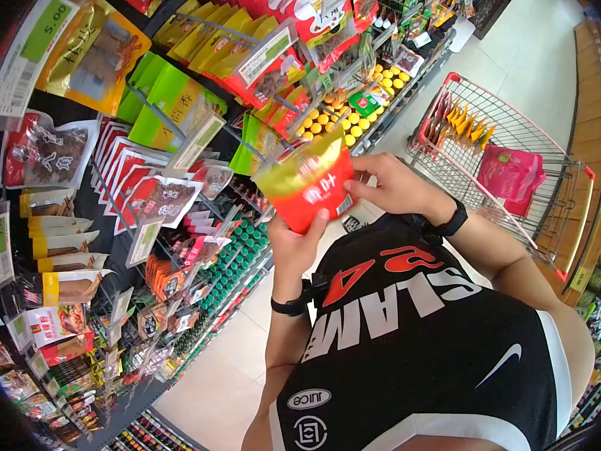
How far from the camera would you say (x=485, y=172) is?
75.0 centimetres

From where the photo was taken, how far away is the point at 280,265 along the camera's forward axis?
349 mm

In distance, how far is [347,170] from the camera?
32.0 centimetres

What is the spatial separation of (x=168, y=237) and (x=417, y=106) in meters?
1.469

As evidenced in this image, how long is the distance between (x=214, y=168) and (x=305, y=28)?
1.470ft

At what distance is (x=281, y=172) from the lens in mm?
279

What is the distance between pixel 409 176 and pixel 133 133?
0.446 metres

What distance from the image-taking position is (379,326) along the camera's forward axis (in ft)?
0.780

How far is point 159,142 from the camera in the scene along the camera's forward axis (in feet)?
1.134

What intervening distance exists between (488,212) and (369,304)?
0.857 m

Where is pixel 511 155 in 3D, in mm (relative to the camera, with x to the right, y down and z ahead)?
(894, -285, 632)

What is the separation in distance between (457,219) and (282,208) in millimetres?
249

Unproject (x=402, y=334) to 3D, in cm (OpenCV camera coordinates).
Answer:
(10.6, 11.7, 20.7)

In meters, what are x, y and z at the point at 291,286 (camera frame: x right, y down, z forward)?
(-0.014, 0.096, 0.358)

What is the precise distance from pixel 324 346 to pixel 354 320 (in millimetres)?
53

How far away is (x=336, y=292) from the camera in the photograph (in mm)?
357

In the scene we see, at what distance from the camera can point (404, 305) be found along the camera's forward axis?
9.76 inches

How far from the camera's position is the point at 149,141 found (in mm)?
329
